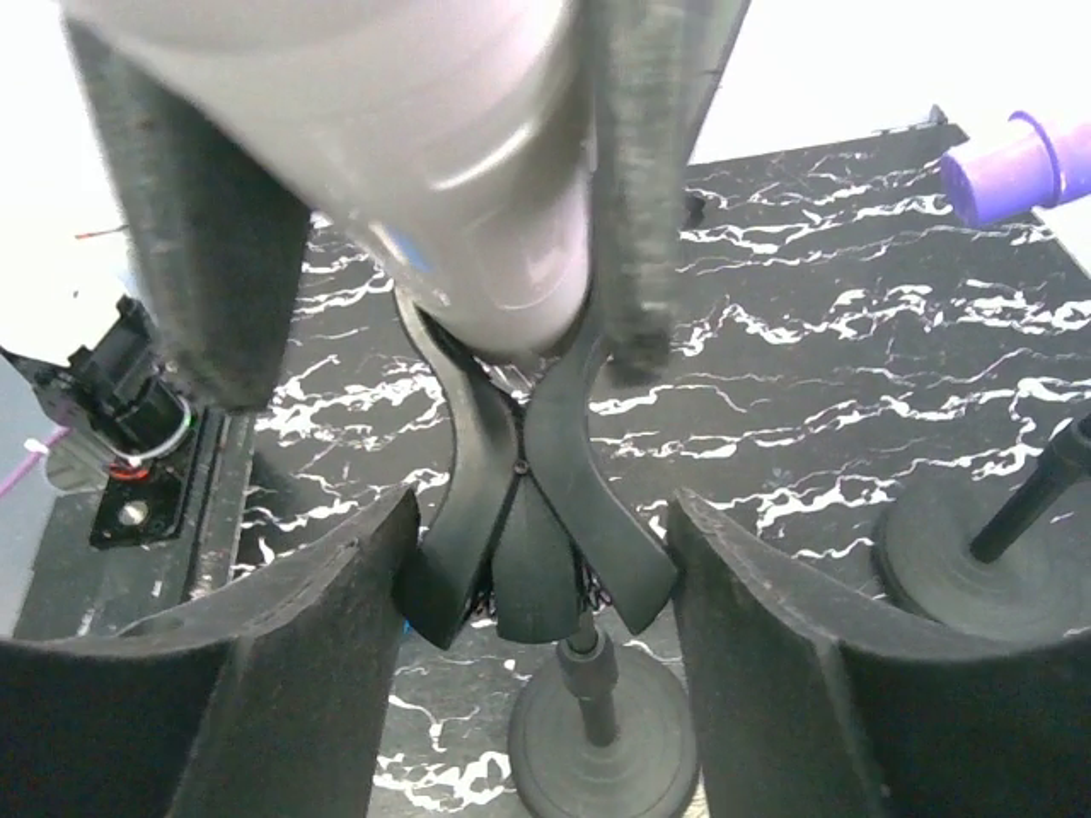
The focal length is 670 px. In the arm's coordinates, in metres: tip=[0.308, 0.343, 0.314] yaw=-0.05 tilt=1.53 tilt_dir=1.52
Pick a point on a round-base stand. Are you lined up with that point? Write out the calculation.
Round-base stand: pixel (641, 771)
Spot straight below the gripper: (539, 504)
Gap right in the image ≈ 0.028 m
Gap up in the image ≈ -0.004 m
Image right, in the arm's axes = (cos(yaw), sin(yaw)) = (cos(-0.05), sin(-0.05)) = (0.999, -0.050)
Image up, in the arm's axes = (-sin(yaw), cos(yaw)) = (0.050, 0.999)
Move = gap right × image right + gap up × image up = 0.028 × (0.999, -0.050) + (-0.004) × (0.050, 0.999) = (0.028, -0.005) m
Goal = tip + move = (0.308, 0.343) + (0.028, -0.005) = (0.336, 0.338) m
Distance to move = √(0.028² + (-0.005)²) = 0.028 m
Lined up (within 0.02 m)? 0.028 ≥ 0.02, so no
